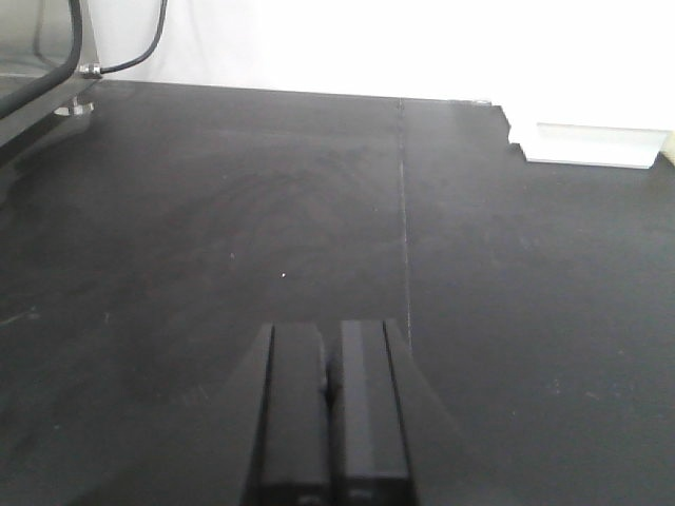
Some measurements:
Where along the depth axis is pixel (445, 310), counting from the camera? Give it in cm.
Its depth is about 36.4 centimeters.
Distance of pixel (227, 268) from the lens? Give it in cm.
39.9 centimeters, roughly.
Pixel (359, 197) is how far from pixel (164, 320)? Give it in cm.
Approximately 22.8 centimeters.
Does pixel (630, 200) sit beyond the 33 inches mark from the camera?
no
